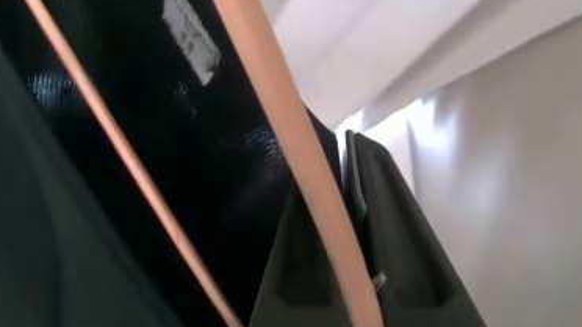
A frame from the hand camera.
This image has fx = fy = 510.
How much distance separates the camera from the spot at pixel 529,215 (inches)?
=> 45.2 inches
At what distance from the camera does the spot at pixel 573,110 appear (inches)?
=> 42.5 inches
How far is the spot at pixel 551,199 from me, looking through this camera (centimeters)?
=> 110.4 centimeters
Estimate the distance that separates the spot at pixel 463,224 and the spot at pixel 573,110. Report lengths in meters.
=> 0.405 meters
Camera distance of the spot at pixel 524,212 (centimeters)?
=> 116.2 centimeters
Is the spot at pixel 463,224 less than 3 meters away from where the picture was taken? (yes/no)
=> Yes
